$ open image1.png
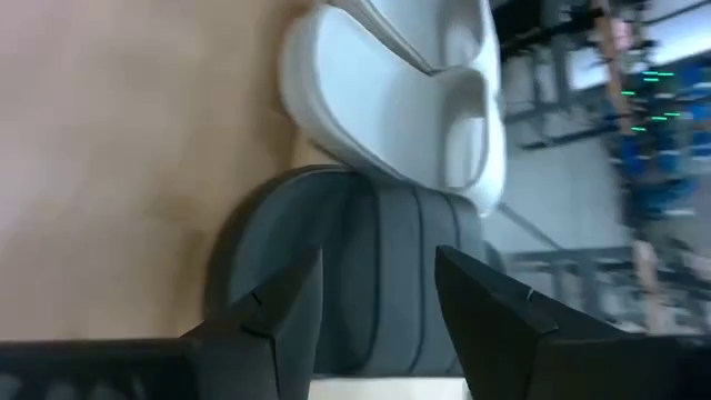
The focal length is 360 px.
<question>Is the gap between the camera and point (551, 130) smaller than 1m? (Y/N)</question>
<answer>N</answer>
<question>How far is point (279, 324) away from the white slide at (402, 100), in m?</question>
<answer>0.202m</answer>
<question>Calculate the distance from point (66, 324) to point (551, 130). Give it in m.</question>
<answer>4.002m</answer>
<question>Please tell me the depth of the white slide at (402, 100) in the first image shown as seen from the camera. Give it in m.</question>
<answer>0.240m</answer>
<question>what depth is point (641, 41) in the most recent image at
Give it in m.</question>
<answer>3.144m</answer>
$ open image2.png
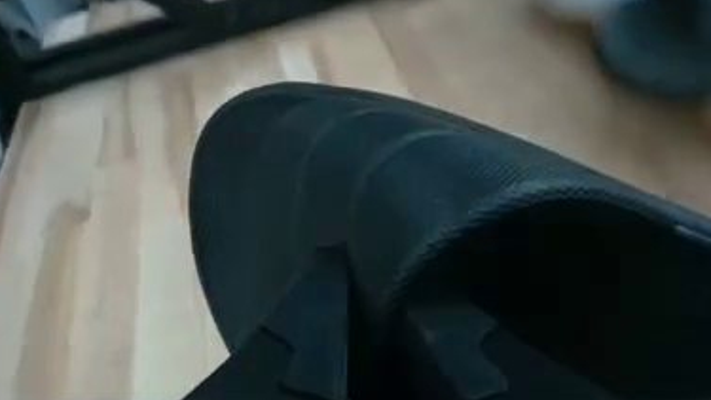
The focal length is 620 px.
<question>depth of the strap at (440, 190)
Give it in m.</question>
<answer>0.098m</answer>
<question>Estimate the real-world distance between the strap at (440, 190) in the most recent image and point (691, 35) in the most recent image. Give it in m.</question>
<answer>0.333m</answer>
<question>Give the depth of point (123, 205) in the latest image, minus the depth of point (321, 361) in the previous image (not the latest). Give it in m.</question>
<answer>0.314m</answer>
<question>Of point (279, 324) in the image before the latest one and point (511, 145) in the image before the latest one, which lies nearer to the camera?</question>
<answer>point (279, 324) in the image before the latest one</answer>
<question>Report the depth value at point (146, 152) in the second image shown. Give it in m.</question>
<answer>0.518m</answer>
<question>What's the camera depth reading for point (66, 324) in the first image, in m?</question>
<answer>0.150m</answer>
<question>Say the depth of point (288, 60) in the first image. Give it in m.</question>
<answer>0.191m</answer>
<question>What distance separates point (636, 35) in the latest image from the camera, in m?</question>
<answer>0.374m</answer>
